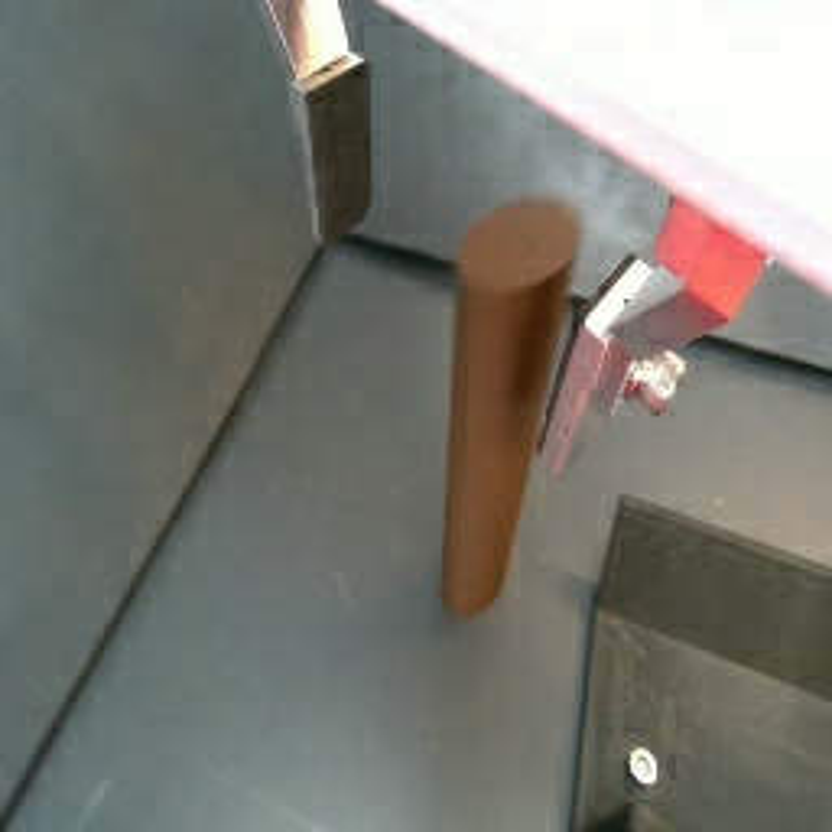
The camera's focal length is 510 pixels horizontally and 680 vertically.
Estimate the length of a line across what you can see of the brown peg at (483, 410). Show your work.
True span ≈ 14.5 cm
Opposite edges: (443, 595), (530, 198)
Span in the image = √((530 - 443)² + (595 - 198)²) = 406 px
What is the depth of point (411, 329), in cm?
32.1
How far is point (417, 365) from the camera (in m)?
0.308
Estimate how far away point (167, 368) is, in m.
0.264
